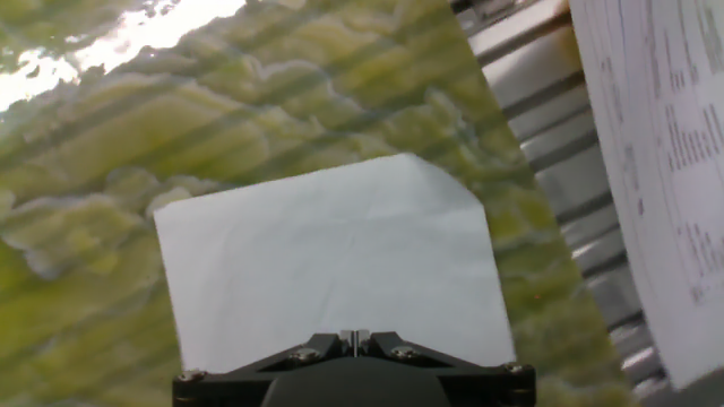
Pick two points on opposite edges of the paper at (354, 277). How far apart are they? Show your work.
True size ≈ 21.1 cm
Edges: (174, 313), (491, 251)
Size in pixels = √((491 - 174)² + (313 - 251)²) = 323 px
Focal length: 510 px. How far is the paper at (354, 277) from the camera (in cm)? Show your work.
Distance from the camera = focal length · true size / size in pixels = 510 · 21.1 / 323 = 33.3 cm
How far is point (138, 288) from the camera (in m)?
0.334
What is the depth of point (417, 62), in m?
0.345
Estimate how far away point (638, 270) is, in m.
0.336
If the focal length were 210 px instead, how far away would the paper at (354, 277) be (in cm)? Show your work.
Distance from the camera = focal length · true size / size in pixels = 210 · 21.1 / 323 = 13.7 cm
